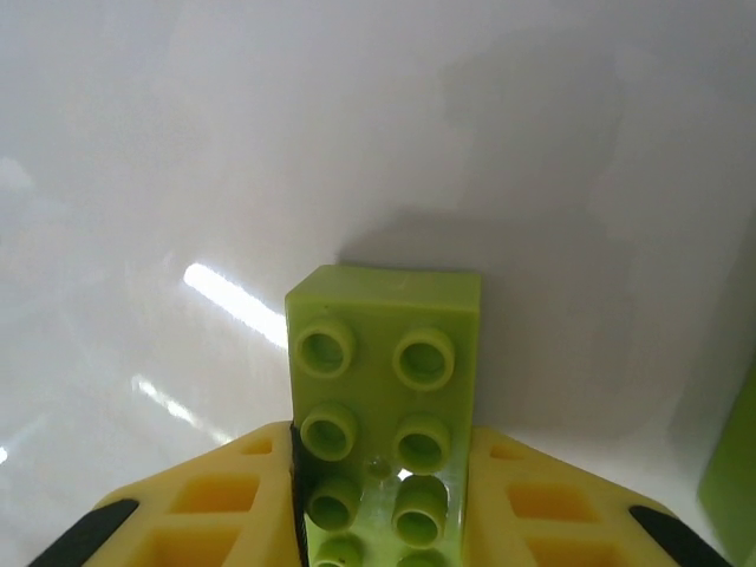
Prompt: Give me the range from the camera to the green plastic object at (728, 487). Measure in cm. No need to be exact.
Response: 8 cm

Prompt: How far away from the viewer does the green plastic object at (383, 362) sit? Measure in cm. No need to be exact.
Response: 8 cm

